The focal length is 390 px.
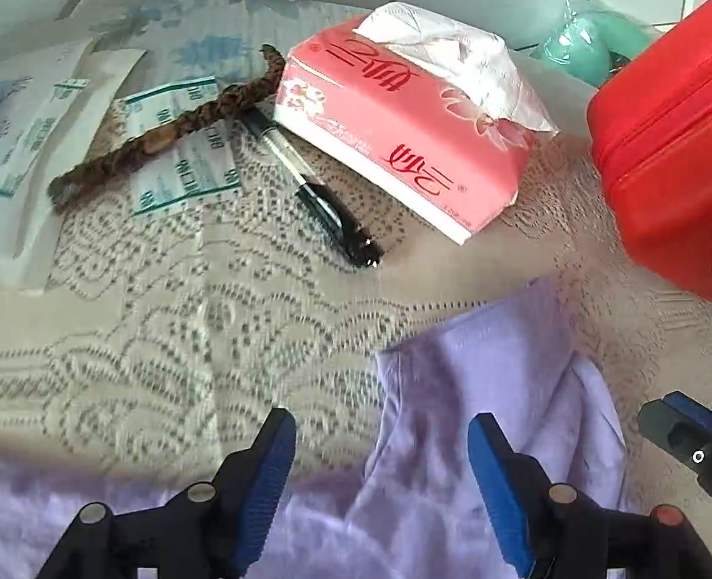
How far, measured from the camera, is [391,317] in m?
0.157

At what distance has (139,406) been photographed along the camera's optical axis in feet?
0.393

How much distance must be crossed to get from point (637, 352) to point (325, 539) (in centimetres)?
21.5

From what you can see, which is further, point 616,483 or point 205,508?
point 616,483

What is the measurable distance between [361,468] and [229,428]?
0.169 ft

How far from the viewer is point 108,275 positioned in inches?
5.14

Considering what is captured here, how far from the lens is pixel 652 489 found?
0.170 m

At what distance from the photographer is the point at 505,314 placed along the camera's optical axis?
170 millimetres

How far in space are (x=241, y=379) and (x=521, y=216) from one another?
0.544ft

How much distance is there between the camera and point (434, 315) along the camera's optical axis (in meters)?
0.163

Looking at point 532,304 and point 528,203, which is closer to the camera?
point 532,304

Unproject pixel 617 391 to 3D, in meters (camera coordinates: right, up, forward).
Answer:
(0.153, -0.057, 0.181)

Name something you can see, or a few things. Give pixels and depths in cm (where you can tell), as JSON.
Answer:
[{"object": "black pen", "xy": [310, 192]}, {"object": "pink tissue box", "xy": [404, 129]}, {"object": "lace tablecloth", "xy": [129, 336]}, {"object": "braided cord", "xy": [167, 135]}, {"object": "lilac T-shirt", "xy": [429, 523], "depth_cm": 13.3}]

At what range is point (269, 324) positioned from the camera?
14.2 centimetres

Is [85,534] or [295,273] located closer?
[85,534]

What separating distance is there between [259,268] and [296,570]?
4.67 inches

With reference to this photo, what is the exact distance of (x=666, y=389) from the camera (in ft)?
0.645

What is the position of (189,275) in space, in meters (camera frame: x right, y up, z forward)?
(-0.065, 0.006, 0.139)
